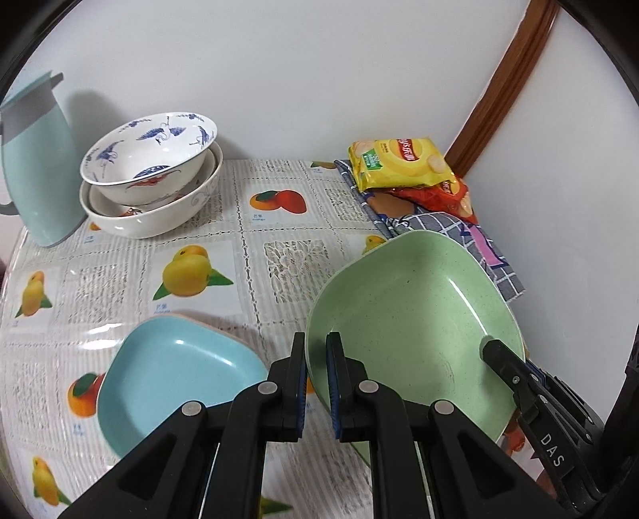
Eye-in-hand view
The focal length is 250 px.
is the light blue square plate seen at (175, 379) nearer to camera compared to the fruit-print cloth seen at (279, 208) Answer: Yes
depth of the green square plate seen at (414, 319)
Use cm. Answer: 15.1
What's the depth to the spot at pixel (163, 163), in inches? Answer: 10.8
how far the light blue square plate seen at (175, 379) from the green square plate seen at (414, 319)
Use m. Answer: 0.199
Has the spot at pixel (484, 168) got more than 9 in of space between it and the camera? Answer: Yes
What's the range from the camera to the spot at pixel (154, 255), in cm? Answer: 23.9
